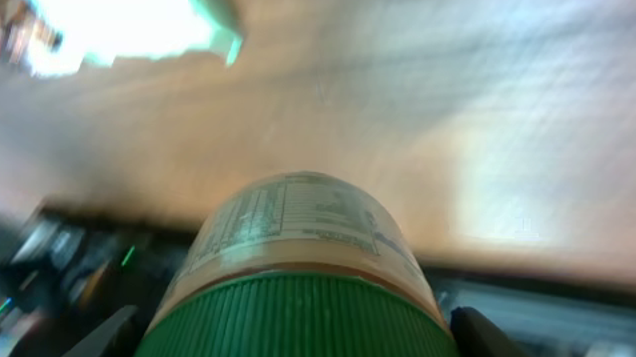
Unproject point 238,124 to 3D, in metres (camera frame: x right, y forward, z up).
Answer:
(-0.044, 0.239, 0.030)

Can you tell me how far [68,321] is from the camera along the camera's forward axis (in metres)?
0.34

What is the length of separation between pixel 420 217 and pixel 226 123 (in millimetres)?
127

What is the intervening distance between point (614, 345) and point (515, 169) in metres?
0.19

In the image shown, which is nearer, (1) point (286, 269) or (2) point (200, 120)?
(1) point (286, 269)

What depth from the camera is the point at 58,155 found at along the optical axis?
0.34 m

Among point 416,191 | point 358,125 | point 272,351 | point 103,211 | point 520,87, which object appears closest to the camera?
point 272,351

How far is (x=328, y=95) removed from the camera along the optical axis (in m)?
0.20

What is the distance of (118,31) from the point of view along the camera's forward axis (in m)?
0.17

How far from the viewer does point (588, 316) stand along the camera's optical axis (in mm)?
282

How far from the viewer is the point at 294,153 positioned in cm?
24.6

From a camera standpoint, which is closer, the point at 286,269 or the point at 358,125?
the point at 286,269

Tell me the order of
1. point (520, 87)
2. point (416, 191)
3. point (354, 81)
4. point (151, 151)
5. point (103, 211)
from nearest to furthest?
point (520, 87) < point (354, 81) < point (416, 191) < point (151, 151) < point (103, 211)

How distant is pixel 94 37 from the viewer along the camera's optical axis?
0.586 ft

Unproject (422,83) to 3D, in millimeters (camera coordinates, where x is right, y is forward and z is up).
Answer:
(43, 180, 40)

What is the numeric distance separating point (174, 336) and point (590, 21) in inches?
6.03

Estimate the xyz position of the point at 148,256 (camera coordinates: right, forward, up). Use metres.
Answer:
(-0.152, 0.387, -0.070)

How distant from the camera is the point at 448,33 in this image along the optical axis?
6.23 inches

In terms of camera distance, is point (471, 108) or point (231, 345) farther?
point (471, 108)

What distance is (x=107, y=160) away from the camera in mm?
320

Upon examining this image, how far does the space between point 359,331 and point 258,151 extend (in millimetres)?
196

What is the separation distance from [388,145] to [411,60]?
55mm

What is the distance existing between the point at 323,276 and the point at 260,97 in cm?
15.5
